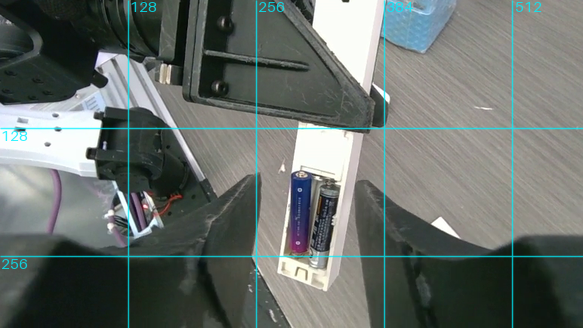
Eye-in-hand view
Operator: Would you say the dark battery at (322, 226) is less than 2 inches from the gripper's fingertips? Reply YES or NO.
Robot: YES
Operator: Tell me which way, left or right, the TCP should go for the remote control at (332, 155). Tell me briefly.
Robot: Confirmed: right.
